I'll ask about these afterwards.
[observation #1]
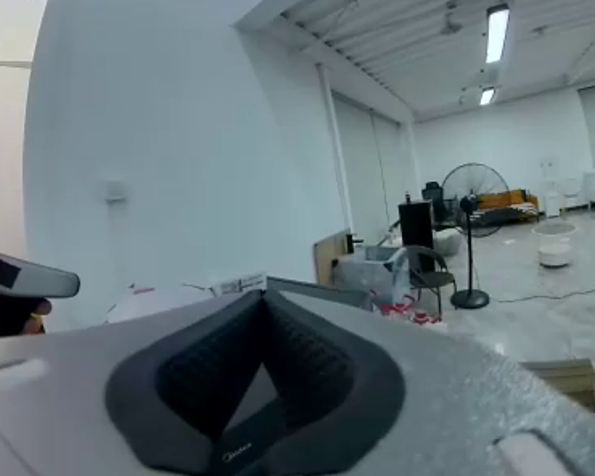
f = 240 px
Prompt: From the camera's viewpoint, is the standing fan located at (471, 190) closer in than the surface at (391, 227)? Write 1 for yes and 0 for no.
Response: 1

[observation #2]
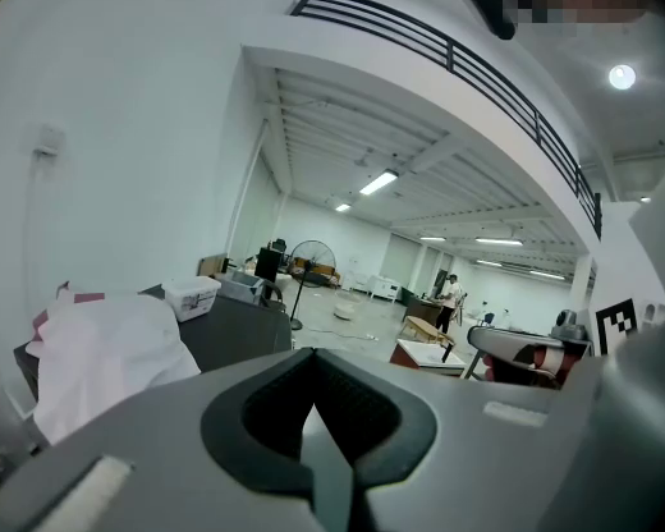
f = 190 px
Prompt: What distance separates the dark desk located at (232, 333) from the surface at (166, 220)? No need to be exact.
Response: 0.9m

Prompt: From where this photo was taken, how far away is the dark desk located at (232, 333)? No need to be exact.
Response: 0.5m

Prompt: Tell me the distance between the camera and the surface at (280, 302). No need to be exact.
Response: 2.7m

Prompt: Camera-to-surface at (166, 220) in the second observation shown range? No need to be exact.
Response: 0.9m

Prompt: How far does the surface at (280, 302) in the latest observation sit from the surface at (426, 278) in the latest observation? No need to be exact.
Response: 4.3m

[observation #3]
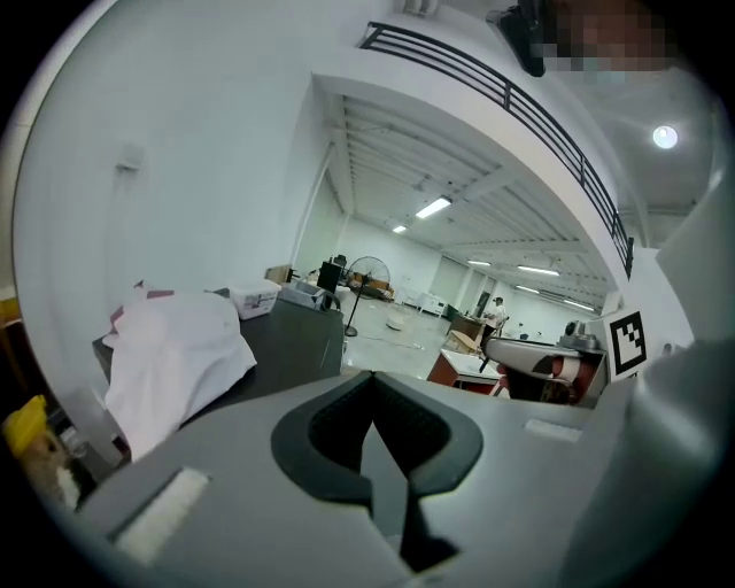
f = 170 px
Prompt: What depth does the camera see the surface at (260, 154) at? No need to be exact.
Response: 0.8m

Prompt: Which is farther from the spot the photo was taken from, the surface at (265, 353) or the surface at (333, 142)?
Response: the surface at (333, 142)

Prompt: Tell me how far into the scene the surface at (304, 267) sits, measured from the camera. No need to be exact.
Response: 3.4m

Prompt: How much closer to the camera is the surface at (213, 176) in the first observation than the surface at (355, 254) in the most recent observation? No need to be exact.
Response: 4.0m

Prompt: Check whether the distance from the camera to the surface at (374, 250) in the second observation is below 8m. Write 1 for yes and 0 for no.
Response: 1

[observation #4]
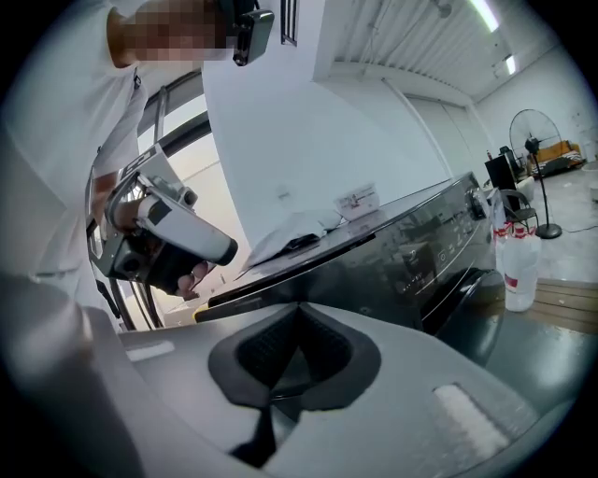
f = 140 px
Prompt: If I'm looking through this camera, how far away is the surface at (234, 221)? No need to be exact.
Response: 1.3m

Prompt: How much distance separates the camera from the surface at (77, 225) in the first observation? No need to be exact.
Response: 0.7m

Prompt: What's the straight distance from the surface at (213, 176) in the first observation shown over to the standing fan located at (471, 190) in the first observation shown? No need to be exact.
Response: 2.6m

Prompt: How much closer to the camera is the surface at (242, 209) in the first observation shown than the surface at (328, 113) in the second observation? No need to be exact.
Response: 0.5m

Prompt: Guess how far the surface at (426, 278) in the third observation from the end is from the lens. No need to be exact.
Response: 5.3m

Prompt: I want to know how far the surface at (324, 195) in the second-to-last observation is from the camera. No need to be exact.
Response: 3.0m

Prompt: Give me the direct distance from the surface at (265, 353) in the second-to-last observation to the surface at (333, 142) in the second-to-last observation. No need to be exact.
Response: 2.6m

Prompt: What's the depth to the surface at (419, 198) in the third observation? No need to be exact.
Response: 3.2m

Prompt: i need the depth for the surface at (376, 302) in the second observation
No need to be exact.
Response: 5.7m

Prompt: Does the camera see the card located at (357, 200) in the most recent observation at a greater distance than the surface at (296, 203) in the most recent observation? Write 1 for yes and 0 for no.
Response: 0

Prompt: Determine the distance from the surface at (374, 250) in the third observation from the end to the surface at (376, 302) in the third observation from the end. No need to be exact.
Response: 1.6m

